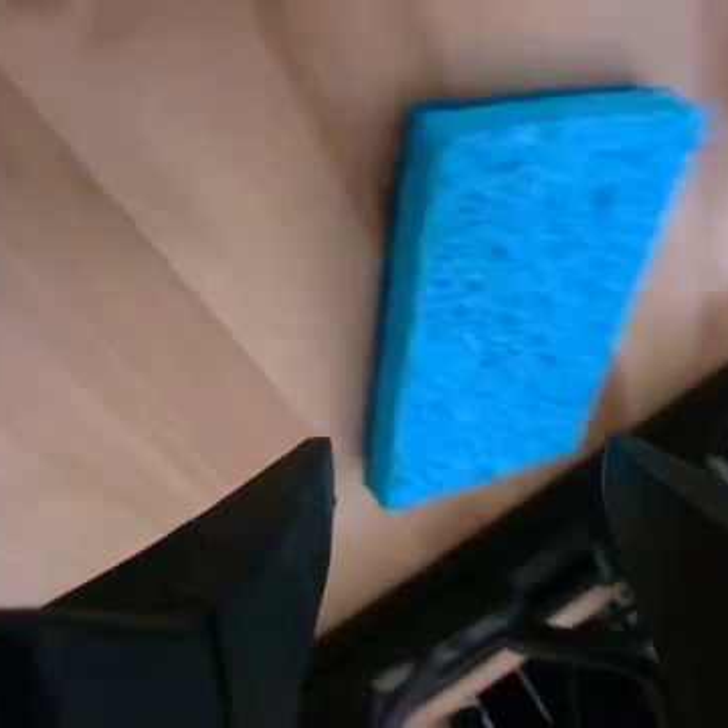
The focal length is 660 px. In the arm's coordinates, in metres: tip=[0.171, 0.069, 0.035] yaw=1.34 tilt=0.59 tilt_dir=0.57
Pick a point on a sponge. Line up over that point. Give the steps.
Sponge: pixel (518, 286)
Where the gripper would land: (385, 321)
Gap right in the image ~ 0.028 m
Gap up in the image ~ 0.003 m
Image right, in the arm's axes = (cos(yaw), sin(yaw)) = (cos(1.34), sin(1.34)) = (0.229, 0.973)
Image up, in the arm's axes = (-sin(yaw), cos(yaw)) = (-0.973, 0.229)
Move = gap right * image right + gap up * image up = 0.028 * (0.229, 0.973) + 0.003 * (-0.973, 0.229) = (0.003, 0.028) m
Goal = tip + move = (0.171, 0.069) + (0.003, 0.028) = (0.174, 0.097) m
Distance to move = sqrt(0.003**2 + 0.028**2) = 0.028 m
Already lined up (within 0.02 m)? 0.028 >= 0.02, so no
